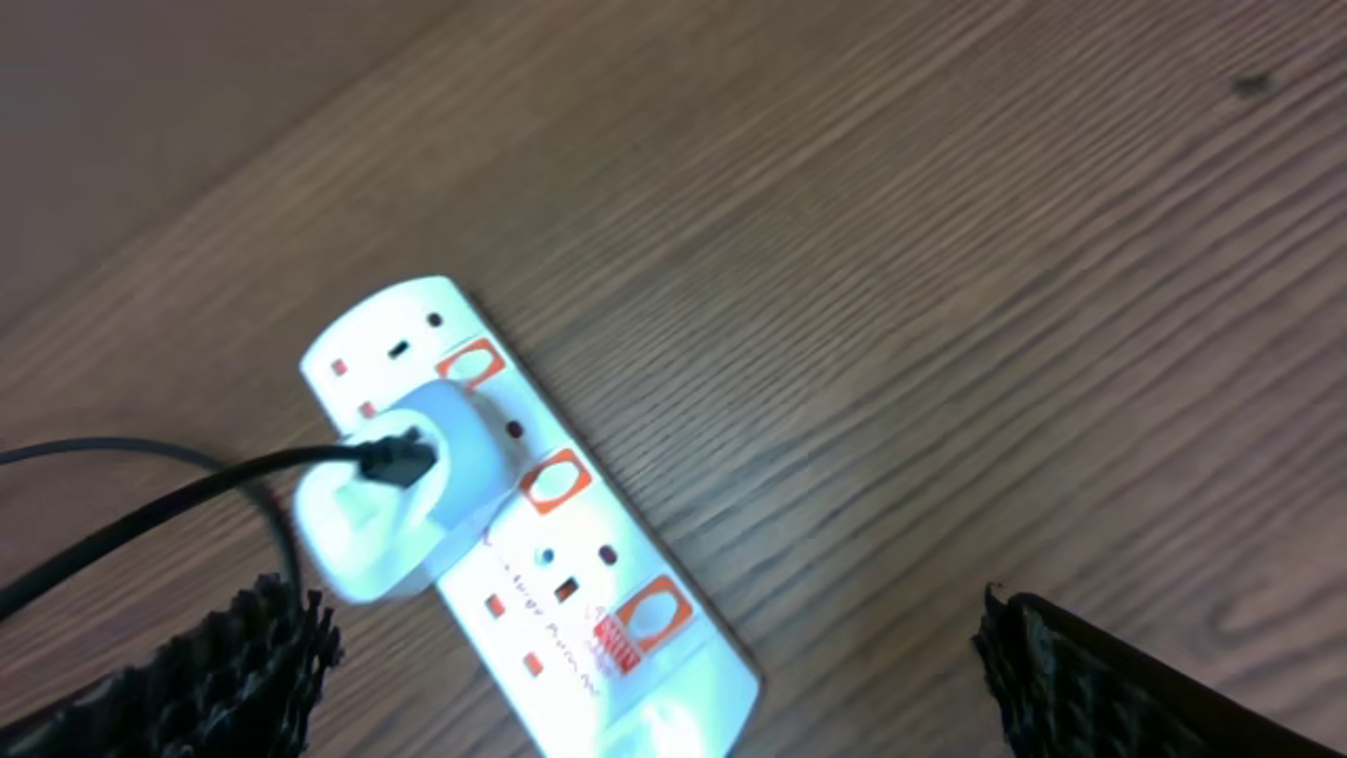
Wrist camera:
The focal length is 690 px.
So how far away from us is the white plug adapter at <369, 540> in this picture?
Approx. 20.3 centimeters.
